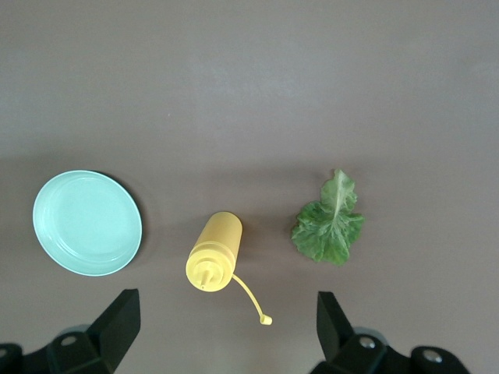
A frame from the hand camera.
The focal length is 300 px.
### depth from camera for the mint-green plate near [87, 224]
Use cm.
about 55.3 cm

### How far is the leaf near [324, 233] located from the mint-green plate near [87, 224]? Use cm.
about 43.1 cm

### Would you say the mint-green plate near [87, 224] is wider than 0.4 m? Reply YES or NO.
NO

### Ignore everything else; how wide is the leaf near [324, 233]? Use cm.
about 10.5 cm

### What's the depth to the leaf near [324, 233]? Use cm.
about 52.6 cm

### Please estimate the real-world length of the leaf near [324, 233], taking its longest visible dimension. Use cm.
about 15.7 cm

